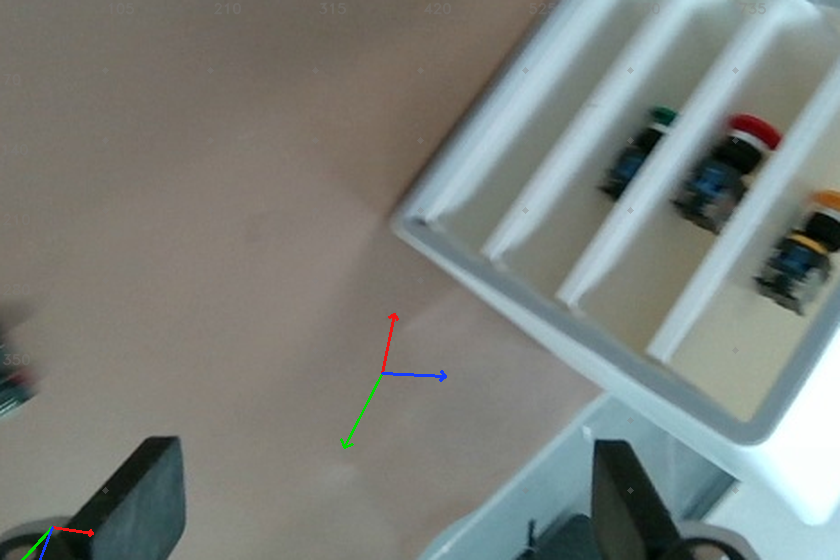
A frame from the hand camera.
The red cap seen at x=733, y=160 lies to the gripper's right.
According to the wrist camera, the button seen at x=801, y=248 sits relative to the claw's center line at two centimetres up.
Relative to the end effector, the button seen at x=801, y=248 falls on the right.
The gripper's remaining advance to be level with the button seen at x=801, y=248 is twenty-eight centimetres.
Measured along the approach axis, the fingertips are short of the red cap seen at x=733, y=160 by thirty-one centimetres.
